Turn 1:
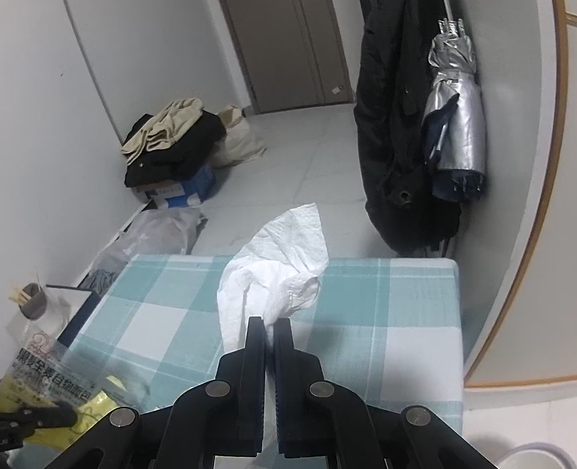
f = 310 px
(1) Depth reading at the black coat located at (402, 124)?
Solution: 37.9 centimeters
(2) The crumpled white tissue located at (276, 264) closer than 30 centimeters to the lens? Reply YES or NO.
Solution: YES
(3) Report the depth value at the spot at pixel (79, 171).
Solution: 104.6 centimeters
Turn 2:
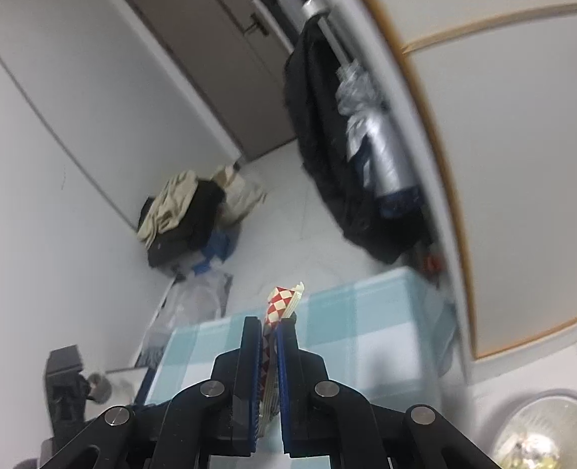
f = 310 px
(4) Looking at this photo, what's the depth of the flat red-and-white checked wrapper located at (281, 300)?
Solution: 14.4 centimeters
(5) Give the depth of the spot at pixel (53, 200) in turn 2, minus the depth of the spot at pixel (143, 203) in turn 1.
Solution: -33.4 centimeters
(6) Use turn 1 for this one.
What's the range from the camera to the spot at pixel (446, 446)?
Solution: 5.1 centimeters
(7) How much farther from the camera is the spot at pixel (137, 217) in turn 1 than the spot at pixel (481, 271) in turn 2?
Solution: 86.6 centimeters
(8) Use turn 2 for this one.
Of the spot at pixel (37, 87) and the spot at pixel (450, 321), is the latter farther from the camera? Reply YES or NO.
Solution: NO
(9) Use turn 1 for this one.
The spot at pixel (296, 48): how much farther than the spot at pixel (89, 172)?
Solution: 101.2 centimeters
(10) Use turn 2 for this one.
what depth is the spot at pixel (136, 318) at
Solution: 129.5 centimeters
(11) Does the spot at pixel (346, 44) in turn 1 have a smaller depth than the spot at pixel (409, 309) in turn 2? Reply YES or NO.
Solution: NO
